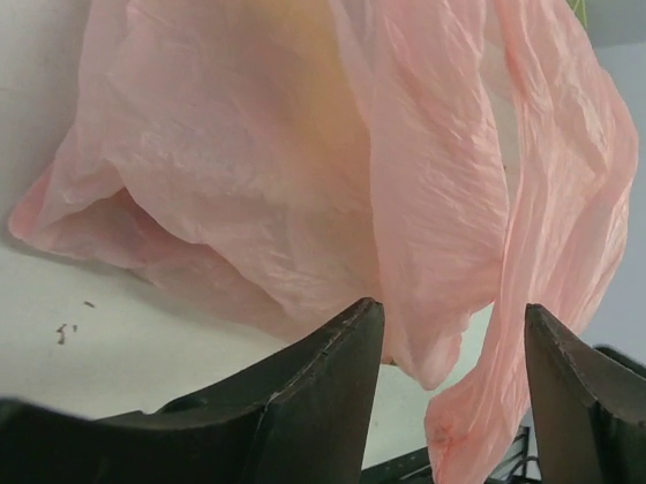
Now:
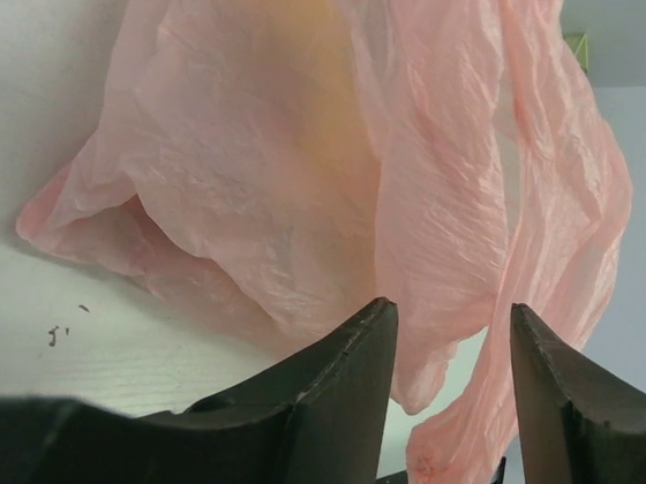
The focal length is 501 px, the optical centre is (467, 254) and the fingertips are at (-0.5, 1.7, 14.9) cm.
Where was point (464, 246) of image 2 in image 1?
[463, 210]
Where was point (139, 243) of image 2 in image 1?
[135, 235]
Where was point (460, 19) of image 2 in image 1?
out of view
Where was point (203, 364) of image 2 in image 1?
[214, 354]
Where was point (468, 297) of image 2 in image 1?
[474, 265]
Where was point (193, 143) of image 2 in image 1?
[175, 126]
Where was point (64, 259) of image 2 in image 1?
[62, 256]
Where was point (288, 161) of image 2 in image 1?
[273, 137]
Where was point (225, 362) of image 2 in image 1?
[237, 350]
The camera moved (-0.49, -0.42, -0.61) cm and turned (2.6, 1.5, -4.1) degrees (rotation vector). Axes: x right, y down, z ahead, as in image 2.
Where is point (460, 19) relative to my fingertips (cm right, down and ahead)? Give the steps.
Match in image 1: out of view, so can't triangulate
Estimated depth ~ 16.5 cm
Right of the camera = (x - centre x) * depth / focal length = (460 - 467) * 16.5 / 501 = -0.2 cm
Down from the camera = (y - centre y) * depth / focal length = (19 - 254) * 16.5 / 501 = -7.7 cm
Offset = (right, down, depth) - fingertips = (-0.2, -7.7, 16.5) - (-0.5, 1.7, 14.9) = (0.3, -9.4, 1.6) cm
Between the fingers? no
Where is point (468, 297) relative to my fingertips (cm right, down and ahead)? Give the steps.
Match in image 1: (474, 265)
Lens distortion: small
With the camera's turn undone = (474, 265) rotated by (-2.6, -1.5, 4.1) degrees = (459, 288)
Disparity in x = 459 - 468 = -9 px, too small to triangulate
Estimated depth ~ 19.5 cm
Right of the camera = (x - centre x) * depth / focal length = (468 - 467) * 19.5 / 501 = 0.0 cm
Down from the camera = (y - centre y) * depth / focal length = (297 - 254) * 19.5 / 501 = 1.7 cm
Offset = (right, down, depth) - fingertips = (0.0, 1.7, 19.5) - (-0.5, 1.7, 14.9) = (0.5, 0.0, 4.6) cm
Between the fingers? no
